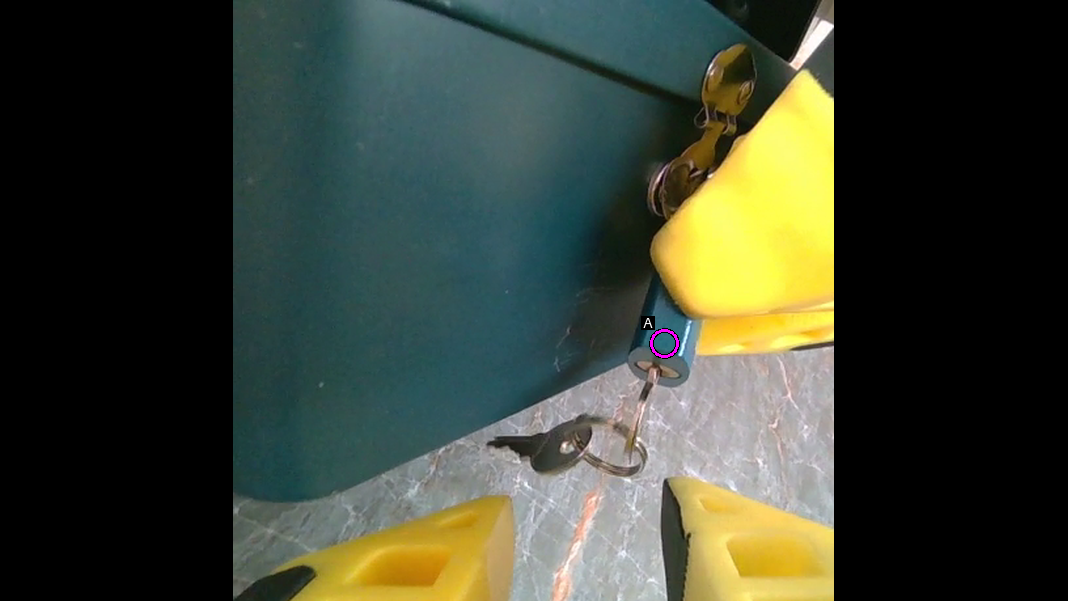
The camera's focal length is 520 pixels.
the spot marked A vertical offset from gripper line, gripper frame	Up by 3.3 cm
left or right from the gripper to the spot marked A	Right
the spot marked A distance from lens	8.1 cm
